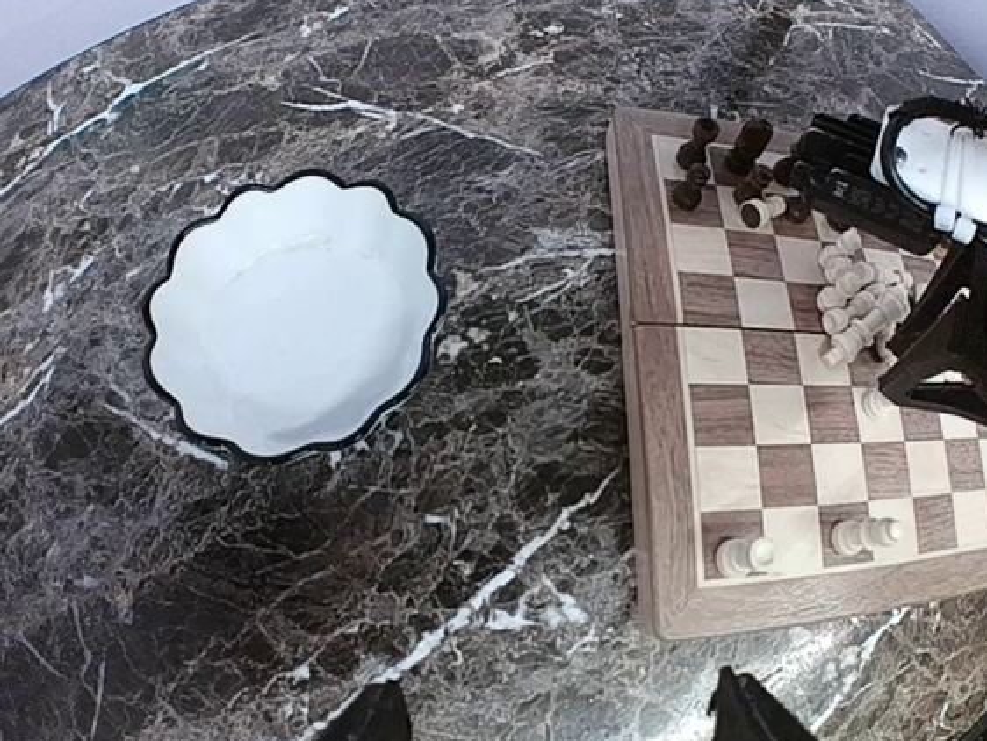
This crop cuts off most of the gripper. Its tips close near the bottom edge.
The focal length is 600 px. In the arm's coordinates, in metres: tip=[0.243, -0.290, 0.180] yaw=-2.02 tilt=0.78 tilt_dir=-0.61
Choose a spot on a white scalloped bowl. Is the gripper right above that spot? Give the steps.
White scalloped bowl: at (290, 338)
Where the gripper would land: (500, 644)
Offset right in the image ≈ -0.104 m
Offset up in the image ≈ 0.138 m
Image right, in the arm's axes = (cos(yaw), sin(yaw)) = (cos(-2.02), sin(-2.02)) = (-0.434, -0.901)
Image up, in the arm's axes = (-sin(yaw), cos(yaw)) = (0.901, -0.434)
Move = offset right × image right + offset up × image up = -0.104 × (-0.434, -0.901) + 0.138 × (0.901, -0.434) = (0.169, 0.034) m
Target = tip + move = (0.243, -0.290) + (0.169, 0.034) = (0.412, -0.256) m
Distance to move = √(0.169² + 0.034²) = 0.172 m
Lined up (within 0.02 m)? 0.172 ≥ 0.02, so no
